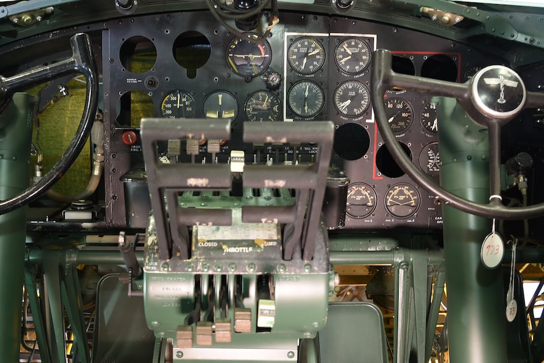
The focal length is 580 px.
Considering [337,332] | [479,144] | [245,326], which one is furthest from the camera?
[337,332]

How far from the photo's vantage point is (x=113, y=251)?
2908 millimetres

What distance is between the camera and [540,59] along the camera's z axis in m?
2.76

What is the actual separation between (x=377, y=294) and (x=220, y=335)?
2.03 meters

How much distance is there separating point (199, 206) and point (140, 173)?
0.49 m

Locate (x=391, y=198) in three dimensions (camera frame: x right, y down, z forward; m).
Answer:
(0.60, 0.09, 2.98)

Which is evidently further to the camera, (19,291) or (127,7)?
(127,7)

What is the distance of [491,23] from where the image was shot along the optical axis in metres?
2.54

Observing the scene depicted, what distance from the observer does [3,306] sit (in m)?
2.10

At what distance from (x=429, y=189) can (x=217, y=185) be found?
0.71m

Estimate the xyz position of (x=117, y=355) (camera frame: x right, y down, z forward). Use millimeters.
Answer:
(-826, 929, 3072)

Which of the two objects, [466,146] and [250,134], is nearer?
[250,134]

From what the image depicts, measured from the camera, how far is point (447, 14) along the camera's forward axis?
2.58 metres

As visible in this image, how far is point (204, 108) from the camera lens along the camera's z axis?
290 cm

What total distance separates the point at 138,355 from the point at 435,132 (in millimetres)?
1932

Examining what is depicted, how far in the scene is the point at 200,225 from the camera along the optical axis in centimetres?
174

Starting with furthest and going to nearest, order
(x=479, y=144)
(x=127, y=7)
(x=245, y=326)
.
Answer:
1. (x=127, y=7)
2. (x=479, y=144)
3. (x=245, y=326)

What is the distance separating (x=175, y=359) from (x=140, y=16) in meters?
1.71

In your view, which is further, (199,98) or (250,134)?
(199,98)

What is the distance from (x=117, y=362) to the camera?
3053 mm

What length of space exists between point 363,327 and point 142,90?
1.66 m

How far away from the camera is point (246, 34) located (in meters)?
2.55

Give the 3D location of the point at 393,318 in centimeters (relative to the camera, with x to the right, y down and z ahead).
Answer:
(64, 73, 316)
